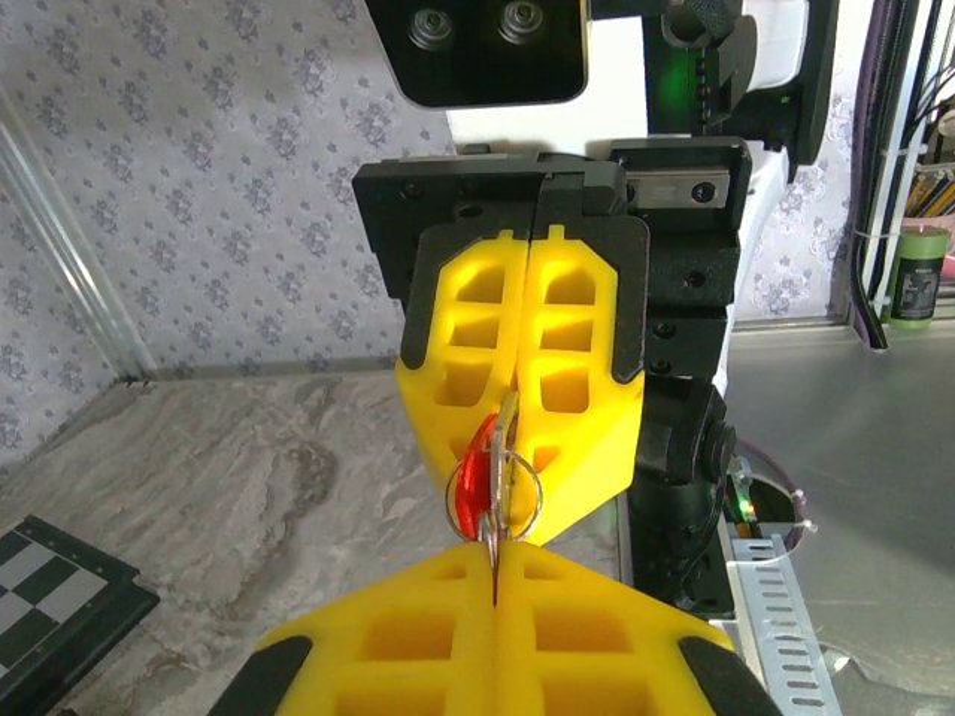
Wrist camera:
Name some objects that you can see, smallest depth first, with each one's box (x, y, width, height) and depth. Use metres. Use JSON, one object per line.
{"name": "perforated metal strip", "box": [733, 536, 109, 180], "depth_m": 0.379}
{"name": "black checkerboard panel", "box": [0, 533, 107, 147], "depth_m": 0.489}
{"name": "green bottle", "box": [883, 227, 66, 103], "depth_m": 0.636}

